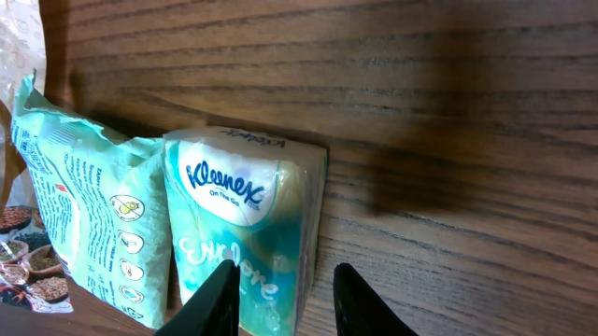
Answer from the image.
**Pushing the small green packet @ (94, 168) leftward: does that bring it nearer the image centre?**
No

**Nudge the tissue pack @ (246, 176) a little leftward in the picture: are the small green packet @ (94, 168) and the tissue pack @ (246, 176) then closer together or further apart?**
Closer together

